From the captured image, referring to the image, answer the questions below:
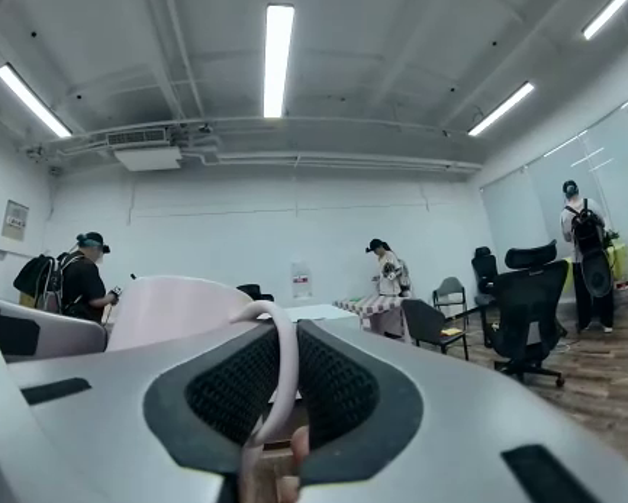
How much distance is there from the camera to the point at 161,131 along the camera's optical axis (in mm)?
2042

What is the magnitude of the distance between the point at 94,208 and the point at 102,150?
981 mm

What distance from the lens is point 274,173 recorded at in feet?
10.536

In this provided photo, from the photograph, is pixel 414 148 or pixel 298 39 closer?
pixel 298 39

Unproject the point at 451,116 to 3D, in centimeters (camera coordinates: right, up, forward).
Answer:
(245.5, 223.0, 304.5)

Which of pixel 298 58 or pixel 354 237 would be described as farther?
pixel 354 237

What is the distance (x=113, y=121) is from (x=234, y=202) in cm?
224.9

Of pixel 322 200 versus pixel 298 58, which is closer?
pixel 298 58

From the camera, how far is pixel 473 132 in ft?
8.556

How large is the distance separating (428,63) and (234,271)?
4.019 m

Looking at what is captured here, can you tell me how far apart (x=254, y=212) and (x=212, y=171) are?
3.154 ft

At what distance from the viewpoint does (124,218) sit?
261.6cm

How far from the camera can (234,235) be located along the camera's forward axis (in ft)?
9.647

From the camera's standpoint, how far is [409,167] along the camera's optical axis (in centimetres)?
336.6

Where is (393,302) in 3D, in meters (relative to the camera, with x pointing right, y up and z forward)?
(0.851, -0.553, 2.309)

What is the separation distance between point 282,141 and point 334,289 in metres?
2.320

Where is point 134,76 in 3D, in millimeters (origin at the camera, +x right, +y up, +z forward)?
(-2082, 1974, 1541)

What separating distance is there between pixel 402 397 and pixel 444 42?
144.56 inches

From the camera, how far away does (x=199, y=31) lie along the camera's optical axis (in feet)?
4.510

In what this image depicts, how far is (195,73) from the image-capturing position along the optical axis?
187.1 centimetres

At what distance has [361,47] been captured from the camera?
1.996 m
